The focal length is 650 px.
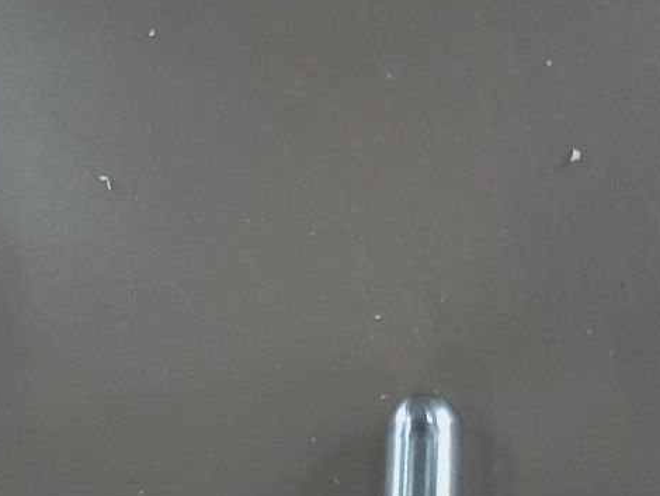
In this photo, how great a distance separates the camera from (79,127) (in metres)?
0.273

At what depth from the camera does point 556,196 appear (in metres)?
0.216

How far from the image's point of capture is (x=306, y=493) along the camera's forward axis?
221 millimetres

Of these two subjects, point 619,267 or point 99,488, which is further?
point 99,488

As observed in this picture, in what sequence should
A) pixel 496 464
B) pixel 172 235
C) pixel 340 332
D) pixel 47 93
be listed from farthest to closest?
pixel 47 93, pixel 172 235, pixel 340 332, pixel 496 464

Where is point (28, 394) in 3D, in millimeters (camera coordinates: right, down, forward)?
(-115, 56, 256)

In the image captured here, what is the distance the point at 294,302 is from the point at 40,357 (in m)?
0.104

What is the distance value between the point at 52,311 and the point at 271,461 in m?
0.106

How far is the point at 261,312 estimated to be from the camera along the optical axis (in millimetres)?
237

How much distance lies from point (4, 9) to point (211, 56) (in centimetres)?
10.6

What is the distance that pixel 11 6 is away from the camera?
294 millimetres

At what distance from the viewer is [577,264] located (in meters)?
0.211

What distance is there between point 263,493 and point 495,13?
188mm

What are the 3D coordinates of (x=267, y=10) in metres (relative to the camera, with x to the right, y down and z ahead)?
(-0.025, -0.094, 0.259)

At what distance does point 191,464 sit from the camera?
0.234 m

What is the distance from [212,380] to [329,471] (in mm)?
53

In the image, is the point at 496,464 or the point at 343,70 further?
the point at 343,70

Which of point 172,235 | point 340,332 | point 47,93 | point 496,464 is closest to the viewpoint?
point 496,464

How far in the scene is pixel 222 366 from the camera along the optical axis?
0.237 metres

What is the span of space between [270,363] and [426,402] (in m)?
0.056

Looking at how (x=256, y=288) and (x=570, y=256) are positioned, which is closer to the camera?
(x=570, y=256)

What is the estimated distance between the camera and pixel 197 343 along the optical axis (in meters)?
0.241

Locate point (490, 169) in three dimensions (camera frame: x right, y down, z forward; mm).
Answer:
(56, -27, 224)
